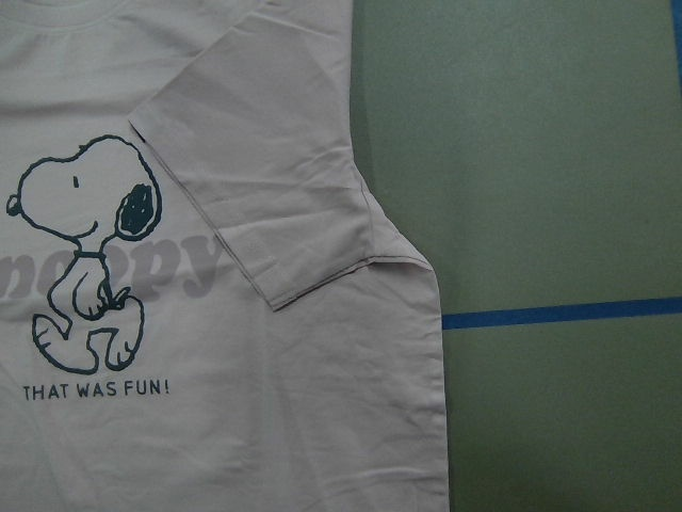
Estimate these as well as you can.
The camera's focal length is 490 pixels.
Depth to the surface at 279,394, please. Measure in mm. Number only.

329

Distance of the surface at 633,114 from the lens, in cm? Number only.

30.8

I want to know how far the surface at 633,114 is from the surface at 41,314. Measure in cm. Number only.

42.4

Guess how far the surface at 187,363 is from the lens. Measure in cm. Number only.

34.0

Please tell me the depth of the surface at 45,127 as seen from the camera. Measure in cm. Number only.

36.6

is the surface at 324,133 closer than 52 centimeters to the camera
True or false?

true

